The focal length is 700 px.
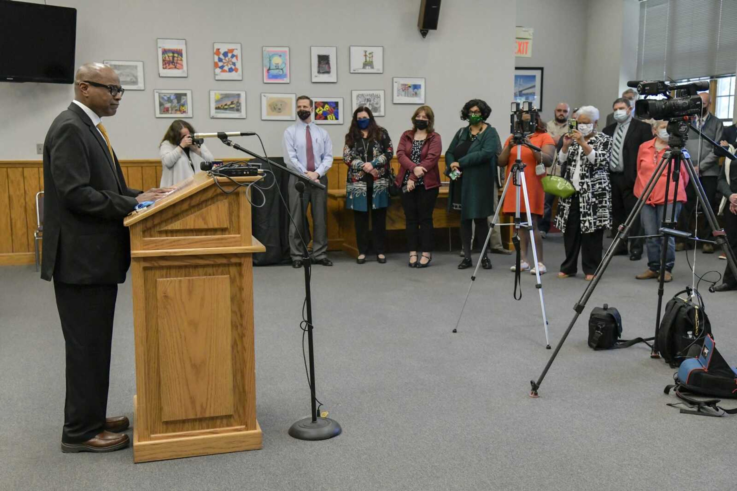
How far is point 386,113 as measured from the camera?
767cm

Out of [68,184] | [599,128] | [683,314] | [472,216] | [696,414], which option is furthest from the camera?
[599,128]

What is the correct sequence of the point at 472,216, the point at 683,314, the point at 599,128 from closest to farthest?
the point at 683,314
the point at 472,216
the point at 599,128

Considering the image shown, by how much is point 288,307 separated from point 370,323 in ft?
2.43

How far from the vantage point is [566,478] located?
2389 mm

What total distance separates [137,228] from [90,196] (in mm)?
189

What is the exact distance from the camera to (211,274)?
8.31 ft

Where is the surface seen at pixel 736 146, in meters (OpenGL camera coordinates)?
(3.57, 0.96, -6.79)

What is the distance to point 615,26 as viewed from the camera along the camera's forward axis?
397 inches

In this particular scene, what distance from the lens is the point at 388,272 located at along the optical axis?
642cm

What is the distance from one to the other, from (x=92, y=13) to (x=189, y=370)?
5516 millimetres

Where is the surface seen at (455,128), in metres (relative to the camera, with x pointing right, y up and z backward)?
(0.98, 1.31, -7.88)

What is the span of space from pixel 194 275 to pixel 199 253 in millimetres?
93

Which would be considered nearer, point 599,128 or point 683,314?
point 683,314

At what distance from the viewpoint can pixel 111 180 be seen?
2.57 meters

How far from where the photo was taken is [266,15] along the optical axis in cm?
727

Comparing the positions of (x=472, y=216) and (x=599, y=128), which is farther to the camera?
(x=599, y=128)

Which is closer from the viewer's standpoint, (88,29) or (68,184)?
(68,184)

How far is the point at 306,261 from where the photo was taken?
257 centimetres

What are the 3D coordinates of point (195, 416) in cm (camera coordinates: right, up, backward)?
(-64, -63, -258)

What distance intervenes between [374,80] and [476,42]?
1286mm

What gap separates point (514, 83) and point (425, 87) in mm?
2211

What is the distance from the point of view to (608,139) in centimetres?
573
